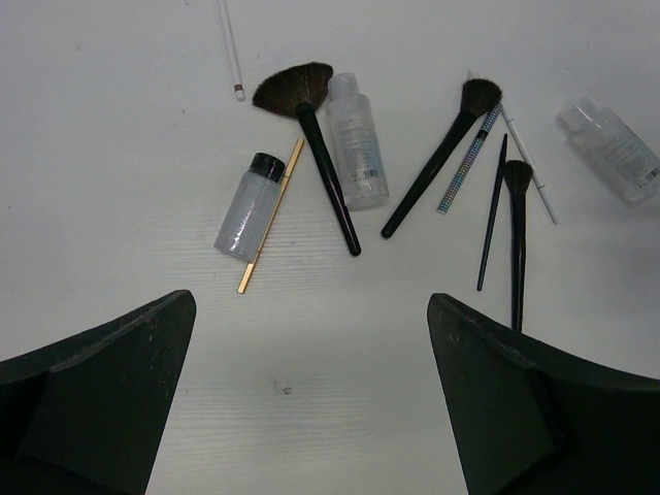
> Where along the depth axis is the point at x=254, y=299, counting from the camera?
It's 35.5 centimeters away.
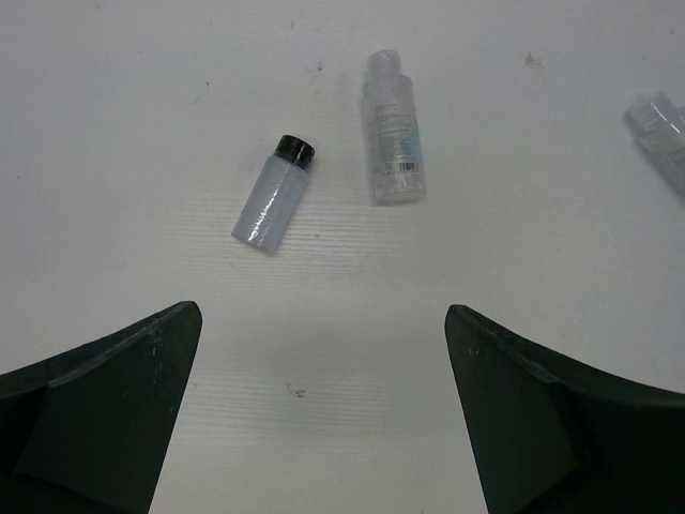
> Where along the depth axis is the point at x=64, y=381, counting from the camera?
It's 7.8 centimeters away.
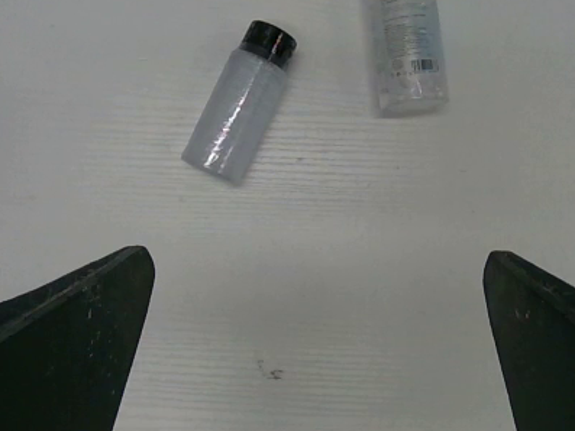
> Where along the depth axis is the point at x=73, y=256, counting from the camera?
It's 34.1 centimeters away.
